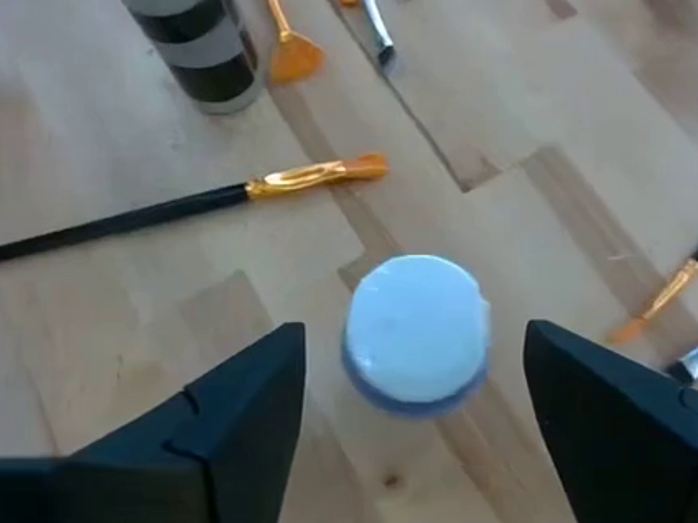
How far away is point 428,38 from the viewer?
0.736ft

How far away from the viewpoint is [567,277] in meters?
0.192

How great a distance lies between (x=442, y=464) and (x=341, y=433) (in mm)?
36

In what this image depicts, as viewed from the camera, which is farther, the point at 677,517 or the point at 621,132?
the point at 621,132

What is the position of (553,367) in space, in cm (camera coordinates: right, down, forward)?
(3.5, 1.8, 9.0)

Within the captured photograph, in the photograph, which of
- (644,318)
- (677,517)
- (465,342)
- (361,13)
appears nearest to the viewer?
(677,517)

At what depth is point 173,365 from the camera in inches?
7.83

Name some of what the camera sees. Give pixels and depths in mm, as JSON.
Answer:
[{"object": "purple bottle", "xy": [415, 331], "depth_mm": 94}]

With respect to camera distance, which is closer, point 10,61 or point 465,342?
point 465,342

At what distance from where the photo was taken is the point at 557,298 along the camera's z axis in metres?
0.191

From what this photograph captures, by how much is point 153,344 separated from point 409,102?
0.449ft

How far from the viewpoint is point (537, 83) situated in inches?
8.42

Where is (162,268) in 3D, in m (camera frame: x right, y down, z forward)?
(-0.071, 0.003, 0.209)

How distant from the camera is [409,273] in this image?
9.7 centimetres

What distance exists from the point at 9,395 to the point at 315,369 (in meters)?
0.114

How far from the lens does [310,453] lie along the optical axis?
18.6 centimetres

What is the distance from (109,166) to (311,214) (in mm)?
87

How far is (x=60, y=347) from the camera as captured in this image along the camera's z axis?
0.205 meters
